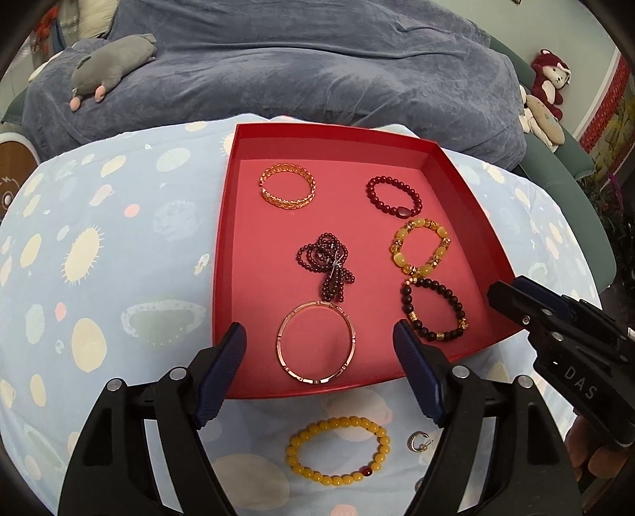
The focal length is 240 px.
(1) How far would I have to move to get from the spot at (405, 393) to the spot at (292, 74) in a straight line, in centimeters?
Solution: 78.9
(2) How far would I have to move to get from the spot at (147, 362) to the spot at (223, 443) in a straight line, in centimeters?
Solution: 7.9
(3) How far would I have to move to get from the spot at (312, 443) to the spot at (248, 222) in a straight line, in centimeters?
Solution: 18.6
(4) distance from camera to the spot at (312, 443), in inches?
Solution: 5.1
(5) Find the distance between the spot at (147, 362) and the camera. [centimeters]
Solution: 13.5
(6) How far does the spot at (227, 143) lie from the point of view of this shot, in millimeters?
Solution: 269
